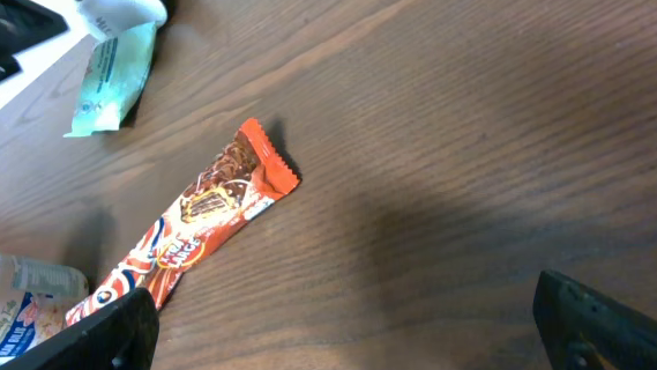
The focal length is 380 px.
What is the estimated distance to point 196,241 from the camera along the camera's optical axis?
20.9cm

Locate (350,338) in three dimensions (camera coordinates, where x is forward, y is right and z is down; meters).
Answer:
(0.156, 0.009, 0.063)

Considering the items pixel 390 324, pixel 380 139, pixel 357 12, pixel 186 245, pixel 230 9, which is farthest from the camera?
pixel 230 9

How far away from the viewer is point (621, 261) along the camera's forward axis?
0.12m

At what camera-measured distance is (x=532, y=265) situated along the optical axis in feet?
0.43

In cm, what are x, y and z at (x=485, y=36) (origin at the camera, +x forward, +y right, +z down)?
(17.9, 7.7, -7.3)

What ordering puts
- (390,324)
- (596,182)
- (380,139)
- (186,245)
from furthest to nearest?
(186,245)
(380,139)
(390,324)
(596,182)

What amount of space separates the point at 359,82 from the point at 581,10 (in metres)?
0.11

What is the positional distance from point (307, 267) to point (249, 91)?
144mm

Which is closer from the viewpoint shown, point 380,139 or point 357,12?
point 380,139

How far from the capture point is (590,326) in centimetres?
7.4

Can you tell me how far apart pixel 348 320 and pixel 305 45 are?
18.2 cm

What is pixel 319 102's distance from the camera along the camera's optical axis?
224 millimetres

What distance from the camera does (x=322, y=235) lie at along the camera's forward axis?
0.604 feet

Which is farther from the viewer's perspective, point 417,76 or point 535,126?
point 417,76

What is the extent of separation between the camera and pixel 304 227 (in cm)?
19.2

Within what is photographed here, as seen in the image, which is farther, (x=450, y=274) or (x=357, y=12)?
(x=357, y=12)

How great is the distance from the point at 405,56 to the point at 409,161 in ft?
0.21

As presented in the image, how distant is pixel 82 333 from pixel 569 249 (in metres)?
0.14

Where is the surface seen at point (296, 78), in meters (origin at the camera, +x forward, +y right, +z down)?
(0.246, -0.021, -0.070)

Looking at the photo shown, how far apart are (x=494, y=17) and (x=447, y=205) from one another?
0.326 feet

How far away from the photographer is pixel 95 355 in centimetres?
7.3

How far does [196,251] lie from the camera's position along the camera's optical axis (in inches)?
8.45
